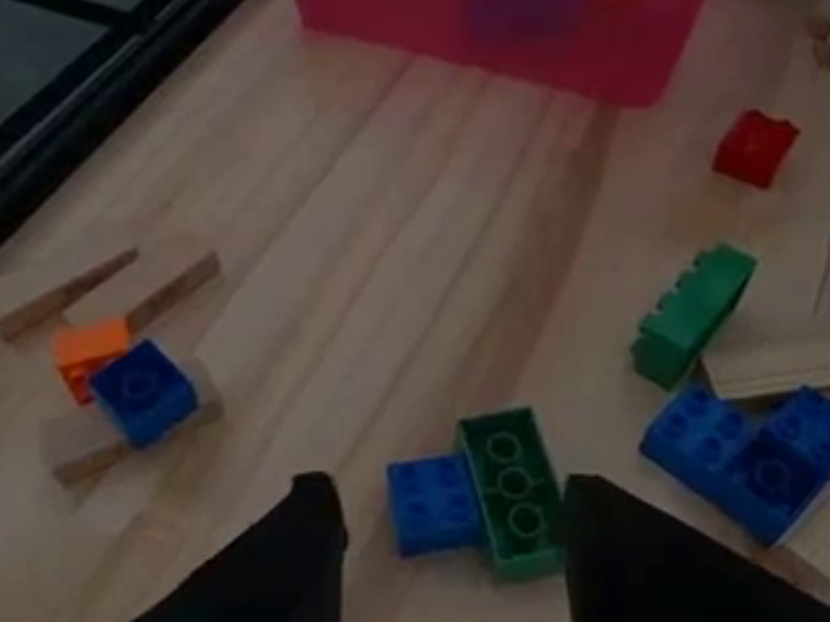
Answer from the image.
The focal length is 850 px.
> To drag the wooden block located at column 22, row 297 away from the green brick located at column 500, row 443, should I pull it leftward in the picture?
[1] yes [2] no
1
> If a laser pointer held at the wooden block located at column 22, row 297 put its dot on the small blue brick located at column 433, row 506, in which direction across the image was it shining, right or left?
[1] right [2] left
1
